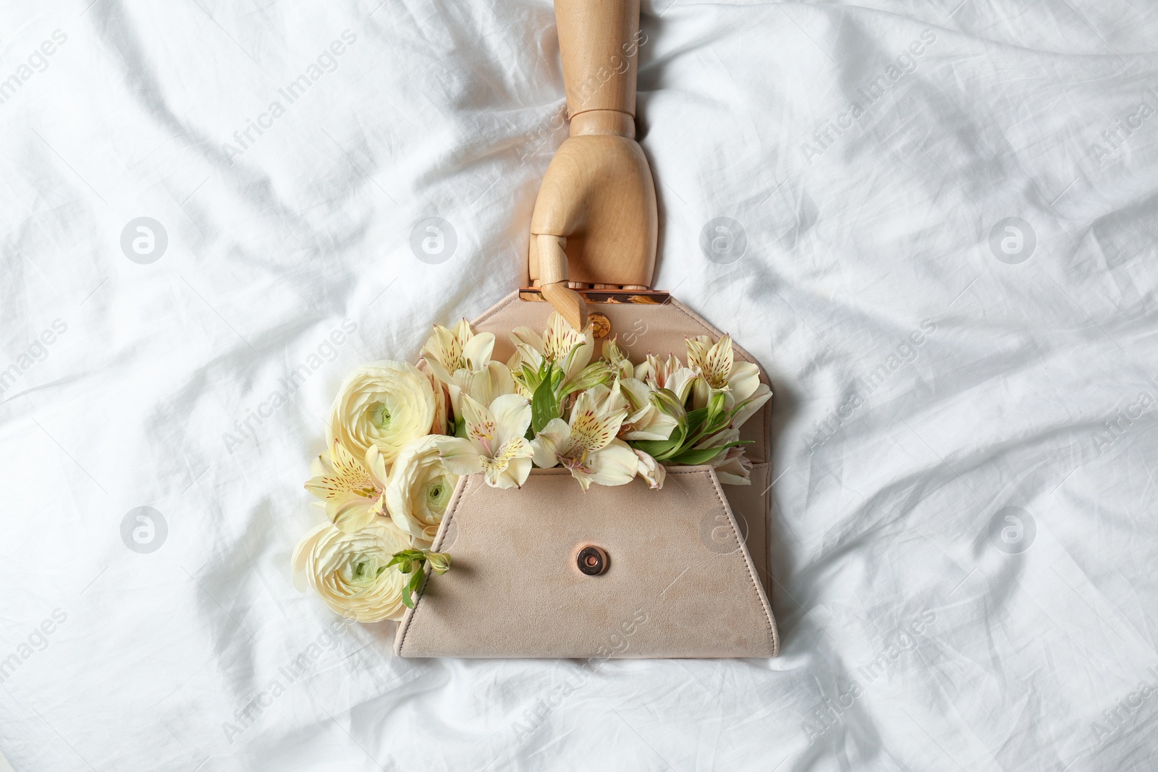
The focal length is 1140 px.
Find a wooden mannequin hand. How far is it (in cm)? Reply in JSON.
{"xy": [593, 221], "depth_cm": 65.6}
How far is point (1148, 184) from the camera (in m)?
0.638
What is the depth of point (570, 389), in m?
0.599
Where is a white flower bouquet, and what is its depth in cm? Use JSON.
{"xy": [501, 441], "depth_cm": 59.2}
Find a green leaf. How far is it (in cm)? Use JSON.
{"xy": [543, 404], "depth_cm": 59.1}
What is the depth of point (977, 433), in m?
0.636
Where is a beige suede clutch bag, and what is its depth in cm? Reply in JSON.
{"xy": [603, 540], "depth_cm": 61.3}
